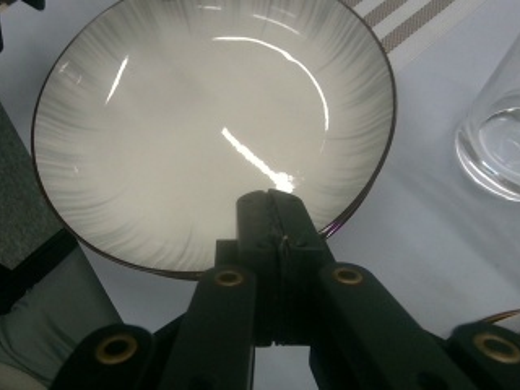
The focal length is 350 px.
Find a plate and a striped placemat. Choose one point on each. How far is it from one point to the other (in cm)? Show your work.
Plate: at (215, 99), depth: about 22.5 cm
Striped placemat: at (407, 21), depth: about 24.1 cm
Offset across the image: about 14.4 cm
Depth offset = 24.1 - 22.5 = 1.6 cm
Total distance = sqrt(offset across the image^2 + depth offset^2) = sqrt(14.4^2 + 1.6^2) = 14.5 cm
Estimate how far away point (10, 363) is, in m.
0.258
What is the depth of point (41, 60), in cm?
27.0
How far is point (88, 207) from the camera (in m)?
0.191
